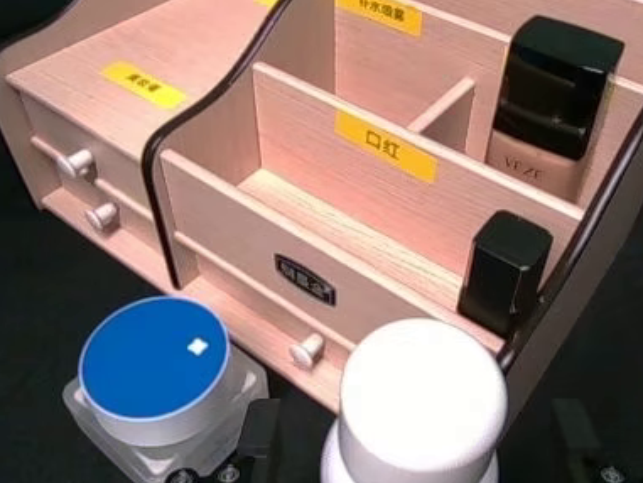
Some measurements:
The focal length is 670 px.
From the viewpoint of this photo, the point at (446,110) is 28.2 cm away.
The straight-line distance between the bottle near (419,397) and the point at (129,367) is 14.4 cm.
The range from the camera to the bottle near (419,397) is 13.7 cm.
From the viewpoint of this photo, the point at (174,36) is 35.4 cm away.
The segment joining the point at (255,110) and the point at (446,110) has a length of 9.0 cm.
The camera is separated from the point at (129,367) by 24.9 cm.
